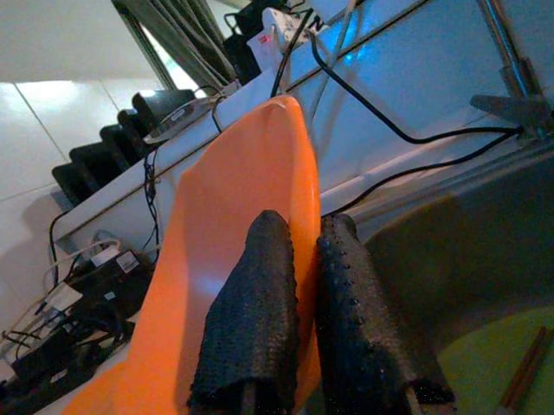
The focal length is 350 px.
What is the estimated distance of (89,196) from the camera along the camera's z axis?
0.795 m

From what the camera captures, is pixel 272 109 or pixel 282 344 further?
pixel 272 109

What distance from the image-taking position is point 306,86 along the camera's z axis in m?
0.490

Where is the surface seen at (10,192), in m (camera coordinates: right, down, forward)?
(-0.609, -0.021, 0.777)

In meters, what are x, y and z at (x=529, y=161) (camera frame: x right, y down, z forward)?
(0.270, -0.043, 0.369)

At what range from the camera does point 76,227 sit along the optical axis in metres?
0.772

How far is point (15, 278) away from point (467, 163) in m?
0.857

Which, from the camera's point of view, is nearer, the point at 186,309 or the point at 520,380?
the point at 186,309

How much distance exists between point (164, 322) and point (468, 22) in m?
0.454

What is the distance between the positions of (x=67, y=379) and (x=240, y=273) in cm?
53.9

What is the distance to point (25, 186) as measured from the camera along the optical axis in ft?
2.645

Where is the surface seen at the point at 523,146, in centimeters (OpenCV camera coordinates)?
(28.1, -6.3, 39.5)

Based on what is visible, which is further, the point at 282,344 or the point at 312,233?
the point at 312,233

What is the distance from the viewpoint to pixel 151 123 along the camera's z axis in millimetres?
659

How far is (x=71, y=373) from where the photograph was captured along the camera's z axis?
469mm

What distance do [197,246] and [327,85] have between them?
35.2 centimetres

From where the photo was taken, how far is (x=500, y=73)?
0.386 meters

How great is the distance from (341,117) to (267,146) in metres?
0.374

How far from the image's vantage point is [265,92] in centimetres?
49.8

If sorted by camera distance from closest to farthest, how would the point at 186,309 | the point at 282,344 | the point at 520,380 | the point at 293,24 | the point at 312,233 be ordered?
the point at 282,344, the point at 312,233, the point at 186,309, the point at 520,380, the point at 293,24

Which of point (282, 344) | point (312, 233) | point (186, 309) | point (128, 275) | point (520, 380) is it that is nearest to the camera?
point (282, 344)

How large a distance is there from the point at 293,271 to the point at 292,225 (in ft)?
0.068

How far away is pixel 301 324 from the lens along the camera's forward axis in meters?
0.076
